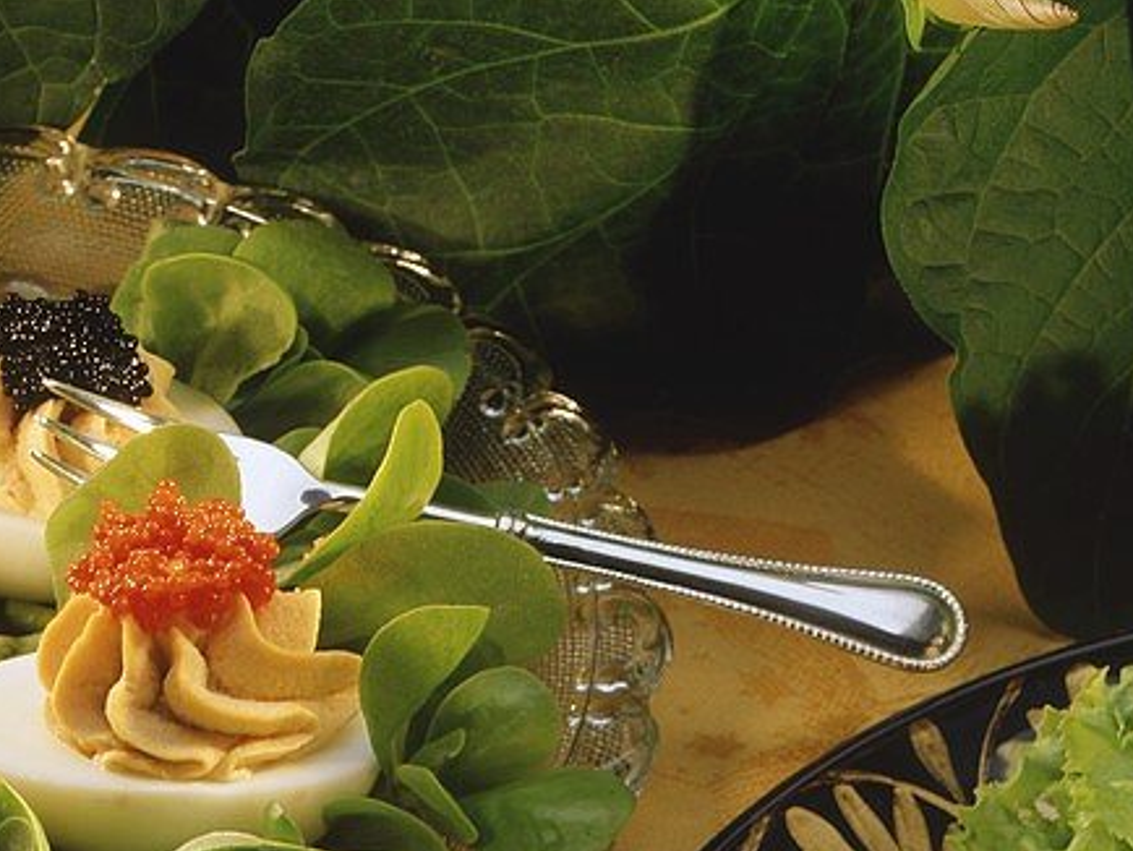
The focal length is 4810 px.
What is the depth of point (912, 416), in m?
0.859
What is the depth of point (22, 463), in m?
0.767
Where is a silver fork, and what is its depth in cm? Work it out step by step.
Pixel: (622, 559)
Edge pixels: (45, 421), (959, 635)
Size in the image = sqrt((959 - 45)**2 + (635 - 421)**2) = 939 px
True size ~ 14.8 cm
Depth = focal length * true size / size in the image = 4810 * 14.8 / 939 = 75.8 cm
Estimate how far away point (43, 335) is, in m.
0.773
